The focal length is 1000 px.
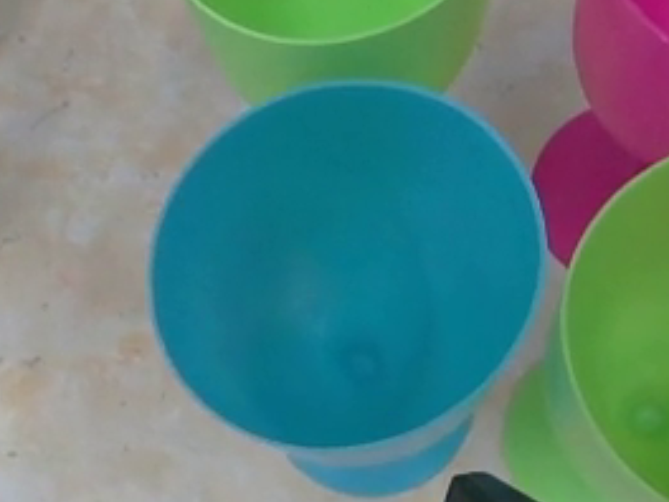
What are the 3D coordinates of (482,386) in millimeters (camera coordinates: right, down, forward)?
(29, 27, 201)

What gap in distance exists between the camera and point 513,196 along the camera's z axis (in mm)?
220

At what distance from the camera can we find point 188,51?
418 millimetres

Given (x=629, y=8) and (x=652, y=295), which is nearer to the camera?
(x=629, y=8)

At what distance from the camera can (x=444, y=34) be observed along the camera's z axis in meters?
0.246

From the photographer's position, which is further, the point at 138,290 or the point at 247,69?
the point at 138,290

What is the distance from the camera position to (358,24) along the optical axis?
1.078 feet

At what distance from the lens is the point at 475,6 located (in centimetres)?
25.0

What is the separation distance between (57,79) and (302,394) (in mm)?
209

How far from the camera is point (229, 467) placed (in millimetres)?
362

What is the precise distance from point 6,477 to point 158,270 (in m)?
0.195

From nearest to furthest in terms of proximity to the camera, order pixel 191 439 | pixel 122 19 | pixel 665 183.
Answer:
pixel 665 183
pixel 191 439
pixel 122 19

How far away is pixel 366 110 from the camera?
230 millimetres

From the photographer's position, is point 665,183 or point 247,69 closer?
point 665,183

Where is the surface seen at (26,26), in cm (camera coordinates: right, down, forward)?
(-13.4, -9.7, 42.9)

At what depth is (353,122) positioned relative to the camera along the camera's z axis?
23.3cm

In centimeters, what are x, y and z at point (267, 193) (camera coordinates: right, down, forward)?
(-1.7, -1.3, 24.3)

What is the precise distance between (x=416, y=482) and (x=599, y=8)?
0.591 ft

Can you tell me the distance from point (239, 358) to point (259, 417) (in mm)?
20

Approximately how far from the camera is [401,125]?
232 millimetres

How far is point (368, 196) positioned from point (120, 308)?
0.163 metres

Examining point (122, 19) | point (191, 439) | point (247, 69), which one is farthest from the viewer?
point (122, 19)
